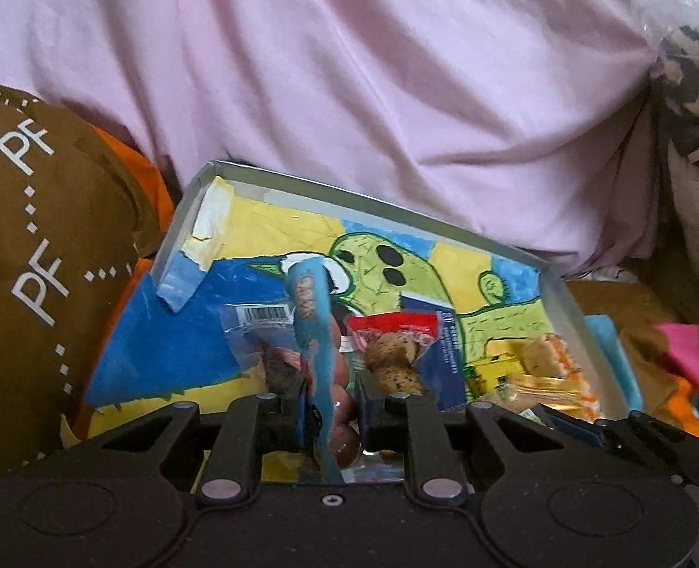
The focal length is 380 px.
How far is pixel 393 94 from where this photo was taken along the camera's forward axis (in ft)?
0.92

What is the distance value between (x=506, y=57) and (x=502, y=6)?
59mm

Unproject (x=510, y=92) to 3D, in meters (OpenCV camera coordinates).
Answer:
(0.151, -0.179, 0.297)

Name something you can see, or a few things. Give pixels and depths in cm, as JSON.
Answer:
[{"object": "pink cloth", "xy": [329, 68], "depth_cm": 25.6}, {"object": "tray", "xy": [379, 200], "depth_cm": 31.3}]

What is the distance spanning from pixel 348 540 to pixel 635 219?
54.0cm

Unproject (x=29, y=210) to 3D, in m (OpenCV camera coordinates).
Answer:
(-0.139, -0.033, 0.119)

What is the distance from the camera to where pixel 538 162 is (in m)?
0.36

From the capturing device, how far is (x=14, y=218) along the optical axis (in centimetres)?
11.1

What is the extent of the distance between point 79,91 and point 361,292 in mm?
262

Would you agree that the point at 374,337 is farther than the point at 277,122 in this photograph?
No

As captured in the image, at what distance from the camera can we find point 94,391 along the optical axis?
11.7 centimetres

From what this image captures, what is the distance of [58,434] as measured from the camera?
11.8 centimetres

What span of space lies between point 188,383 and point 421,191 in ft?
0.78

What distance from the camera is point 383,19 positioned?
246 mm

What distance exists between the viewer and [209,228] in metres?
0.25

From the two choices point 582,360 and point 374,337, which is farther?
point 582,360

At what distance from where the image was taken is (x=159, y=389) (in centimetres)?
15.6

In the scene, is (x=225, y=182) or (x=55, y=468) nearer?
(x=55, y=468)
